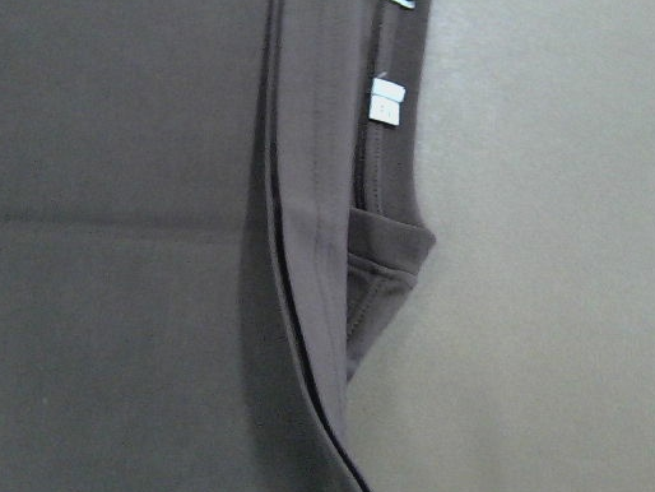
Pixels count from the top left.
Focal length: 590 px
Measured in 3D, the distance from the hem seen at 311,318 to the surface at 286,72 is 4 inches.
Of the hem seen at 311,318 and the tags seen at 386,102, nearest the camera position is the hem.
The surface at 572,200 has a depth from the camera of 10 inches.
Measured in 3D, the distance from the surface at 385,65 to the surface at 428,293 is 4 inches.
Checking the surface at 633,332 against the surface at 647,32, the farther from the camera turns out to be the surface at 647,32.
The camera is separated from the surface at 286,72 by 9 inches.
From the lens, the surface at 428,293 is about 9 inches away.
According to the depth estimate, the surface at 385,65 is 10 inches from the camera.
